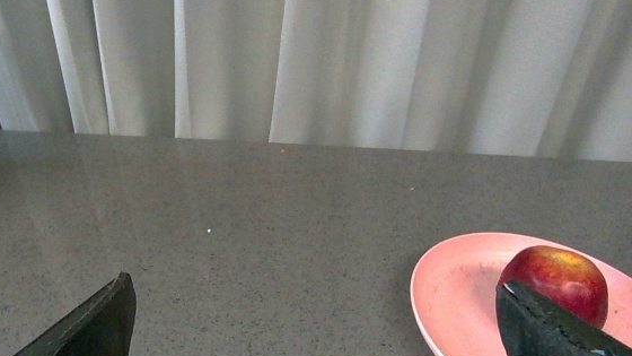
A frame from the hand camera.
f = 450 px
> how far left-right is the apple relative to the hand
221 millimeters right.
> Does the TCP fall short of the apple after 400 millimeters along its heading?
No.
